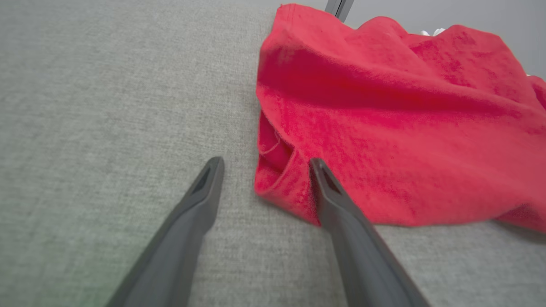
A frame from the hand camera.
1. Let me know the depth of the surface at (44, 22).
It's roughly 5.7 inches from the lens.
2. Quick one: how much further out is the surface at (449, 237) than the surface at (283, 272)?
The surface at (449, 237) is 0.9 inches farther back.
3. Relative to the camera, is the surface at (130, 75) farther off than the surface at (229, 244)? (Y/N)
Y
4. Need the closer of the surface at (303, 126) and the surface at (244, 242) to the camera.
That would be the surface at (244, 242).
5. How far apart are the surface at (449, 237) and the surface at (303, 126) in real space, point to point?
It's about 3.4 inches.
